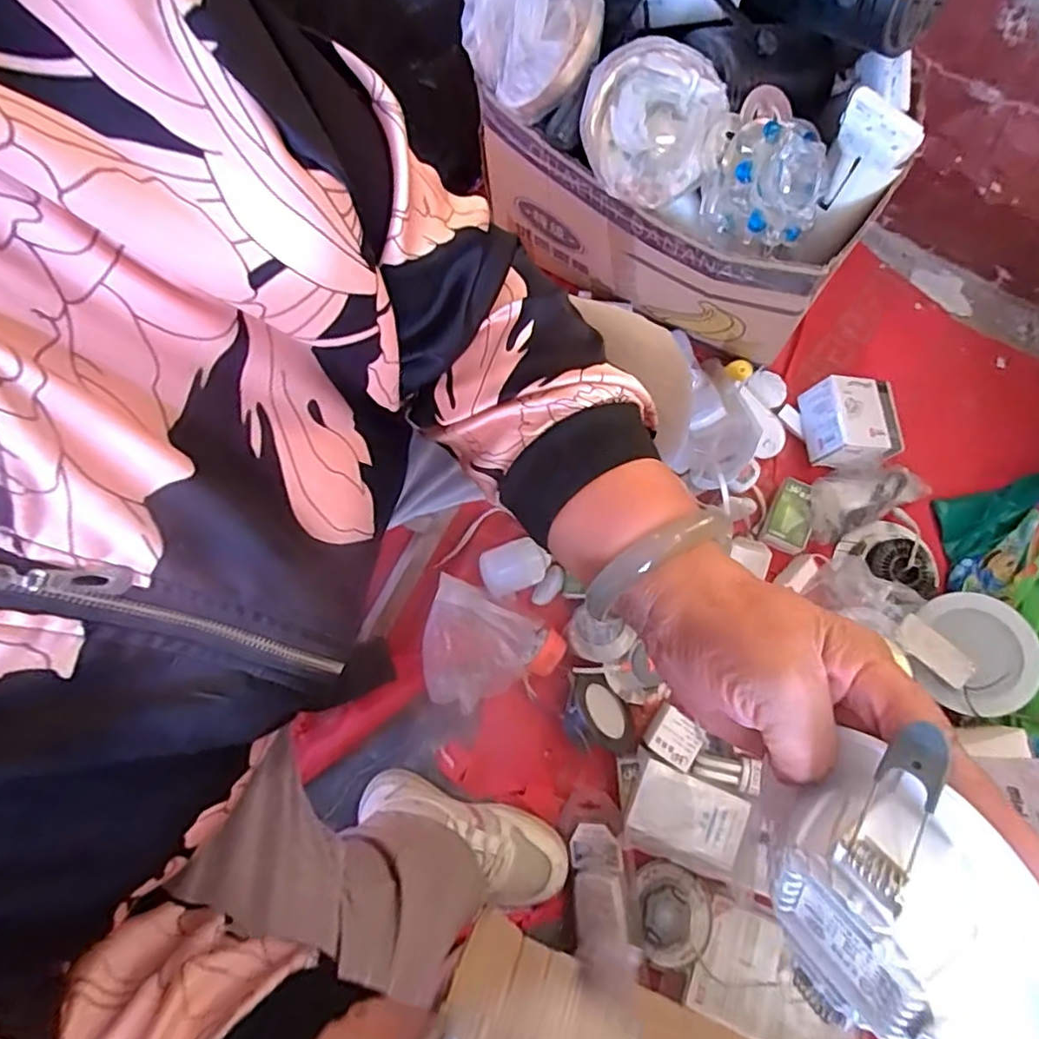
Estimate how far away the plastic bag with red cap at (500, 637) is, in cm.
71.6
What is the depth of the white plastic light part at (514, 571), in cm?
75.7
